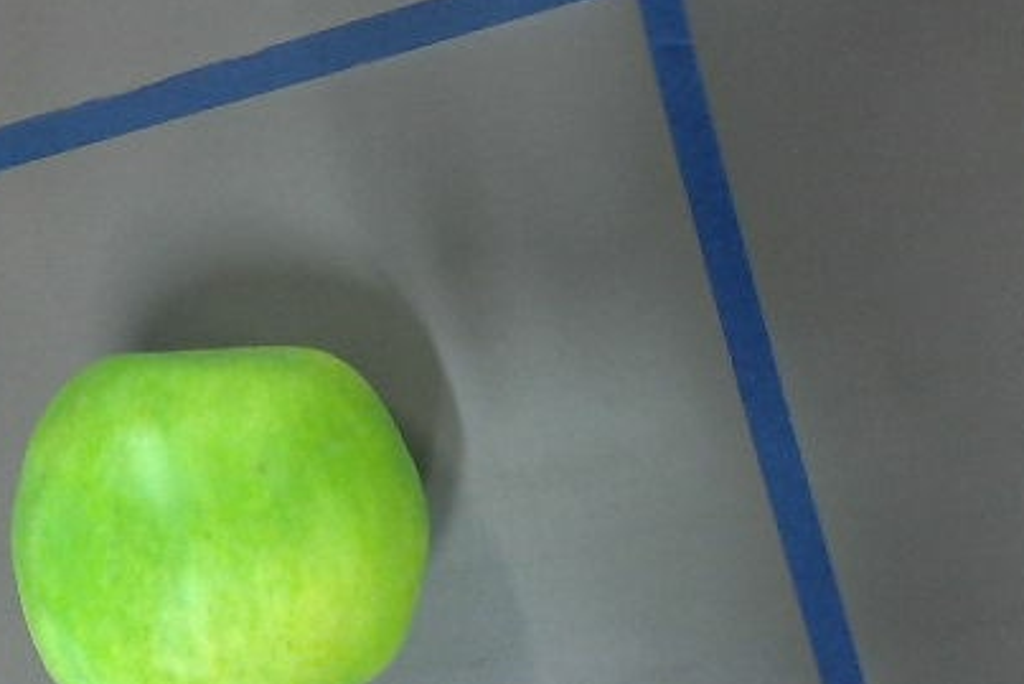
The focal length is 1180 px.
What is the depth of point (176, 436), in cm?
21.2
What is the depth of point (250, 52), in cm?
26.9
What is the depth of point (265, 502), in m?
0.21
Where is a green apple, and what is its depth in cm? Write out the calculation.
Pixel: (219, 507)
Endpoints: (13, 536), (425, 536)
Apparent size = 425 - 13 = 412 px
Physical size ≈ 7.7 cm
Depth = focal length * physical size / apparent size = 1180 * 7.7 / 412 = 22.1 cm
